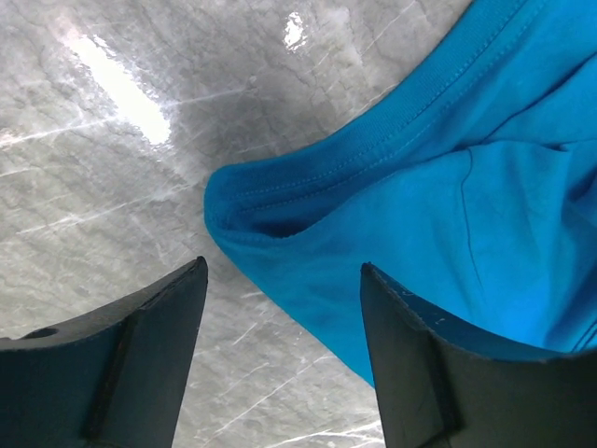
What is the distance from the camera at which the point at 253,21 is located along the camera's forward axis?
5.24 inches

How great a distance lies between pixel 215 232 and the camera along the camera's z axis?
0.151m

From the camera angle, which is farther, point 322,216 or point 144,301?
point 322,216

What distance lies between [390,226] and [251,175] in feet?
0.215

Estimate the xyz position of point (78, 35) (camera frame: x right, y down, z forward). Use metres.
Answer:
(-0.078, -0.068, 0.129)

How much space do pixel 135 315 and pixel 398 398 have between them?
0.069m

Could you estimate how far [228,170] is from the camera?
0.156m

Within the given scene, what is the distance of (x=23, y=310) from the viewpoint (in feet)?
0.586

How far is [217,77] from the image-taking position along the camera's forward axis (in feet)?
0.461

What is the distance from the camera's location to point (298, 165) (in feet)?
0.520

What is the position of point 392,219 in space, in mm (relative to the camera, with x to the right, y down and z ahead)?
(42, -3, 162)

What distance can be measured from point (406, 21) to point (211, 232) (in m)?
0.114

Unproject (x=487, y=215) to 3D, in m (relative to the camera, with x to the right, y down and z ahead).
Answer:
(0.091, -0.005, 0.173)

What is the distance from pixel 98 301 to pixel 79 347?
0.133 metres

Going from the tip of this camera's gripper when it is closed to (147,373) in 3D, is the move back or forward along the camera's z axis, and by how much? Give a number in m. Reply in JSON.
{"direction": "back", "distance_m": 0.057}

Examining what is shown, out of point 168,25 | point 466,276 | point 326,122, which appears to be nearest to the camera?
point 168,25

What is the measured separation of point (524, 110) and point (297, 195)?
0.351 feet

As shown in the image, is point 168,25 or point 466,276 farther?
point 466,276

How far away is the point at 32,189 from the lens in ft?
0.498

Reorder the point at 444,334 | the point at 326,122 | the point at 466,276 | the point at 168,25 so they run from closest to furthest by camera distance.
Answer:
the point at 444,334 < the point at 168,25 < the point at 326,122 < the point at 466,276

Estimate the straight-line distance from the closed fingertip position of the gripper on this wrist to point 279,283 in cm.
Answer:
1.9

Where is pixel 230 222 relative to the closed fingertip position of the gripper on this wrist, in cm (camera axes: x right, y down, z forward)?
(-2.3, -1.9, 0.8)

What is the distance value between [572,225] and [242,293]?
17.2cm

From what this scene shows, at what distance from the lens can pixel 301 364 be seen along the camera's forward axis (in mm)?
219

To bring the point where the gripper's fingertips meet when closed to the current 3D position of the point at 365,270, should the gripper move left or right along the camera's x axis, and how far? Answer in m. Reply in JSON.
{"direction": "right", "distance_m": 0.032}

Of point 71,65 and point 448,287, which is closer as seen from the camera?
point 71,65

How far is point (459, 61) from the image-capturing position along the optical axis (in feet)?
0.478
